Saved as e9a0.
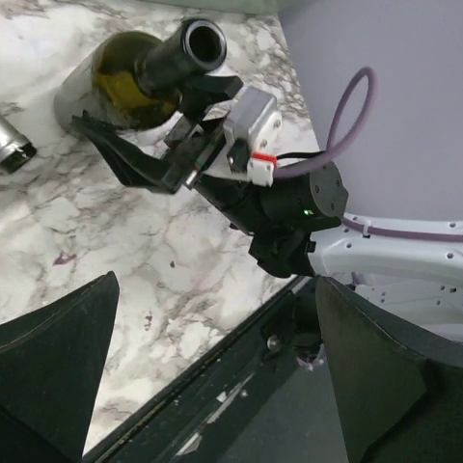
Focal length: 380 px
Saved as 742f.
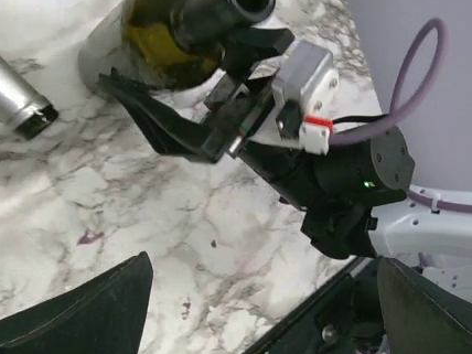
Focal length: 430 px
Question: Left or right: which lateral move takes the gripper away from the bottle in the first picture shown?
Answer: right

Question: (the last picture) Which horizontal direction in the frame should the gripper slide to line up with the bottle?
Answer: left

